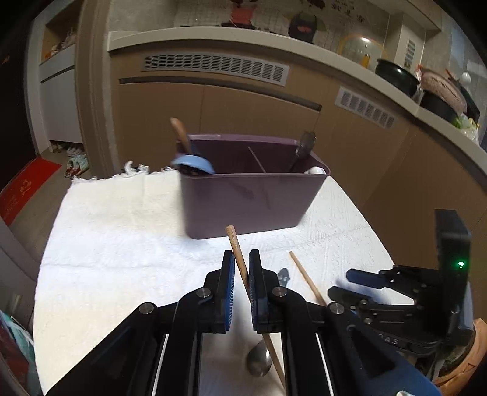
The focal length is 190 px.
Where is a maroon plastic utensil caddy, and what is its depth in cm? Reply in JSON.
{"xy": [247, 198], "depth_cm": 23.5}
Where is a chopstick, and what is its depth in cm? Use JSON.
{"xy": [310, 282], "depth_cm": 24.4}
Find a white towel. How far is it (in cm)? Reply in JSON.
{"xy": [119, 249], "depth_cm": 22.0}
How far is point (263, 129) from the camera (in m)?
0.709
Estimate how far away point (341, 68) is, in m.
0.451
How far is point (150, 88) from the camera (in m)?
0.625
